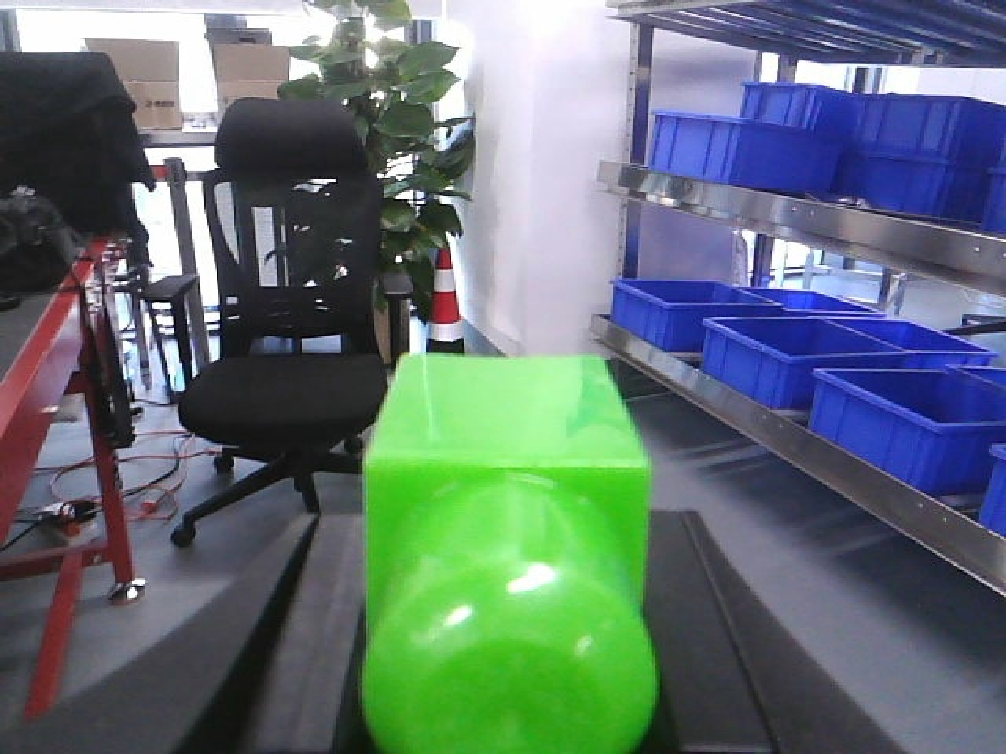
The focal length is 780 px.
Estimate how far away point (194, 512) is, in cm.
195.8
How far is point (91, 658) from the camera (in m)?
1.606
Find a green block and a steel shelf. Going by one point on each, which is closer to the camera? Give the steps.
Green block: pixel (503, 473), depth ≈ 8.5 cm
Steel shelf: pixel (786, 212), depth ≈ 179.2 cm
Depths: 8.5 < 179.2
Closer: green block
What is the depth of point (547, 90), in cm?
246.0
